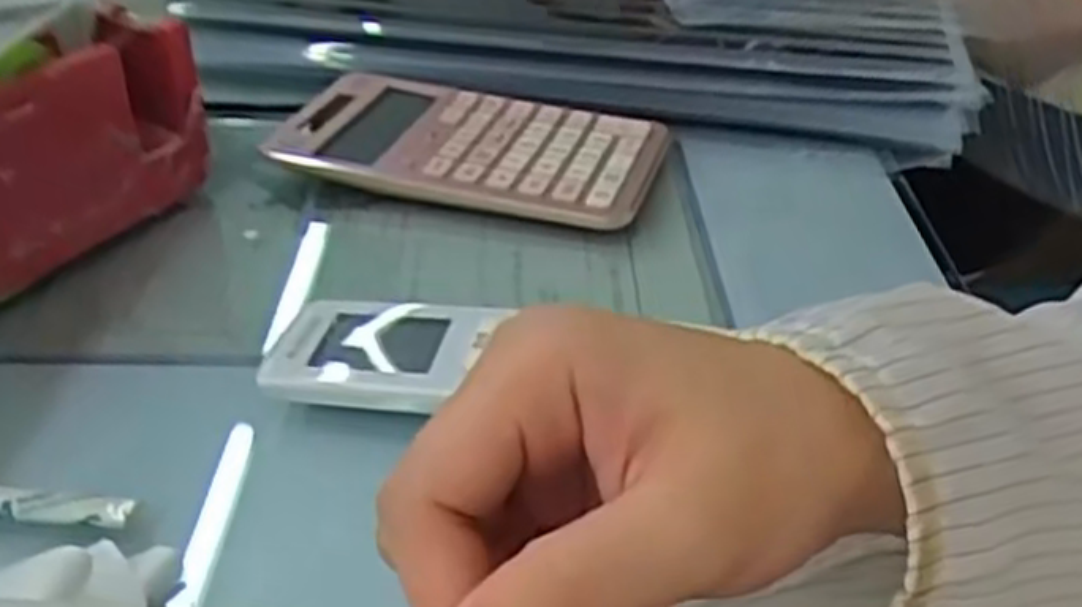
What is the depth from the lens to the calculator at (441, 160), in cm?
56.2
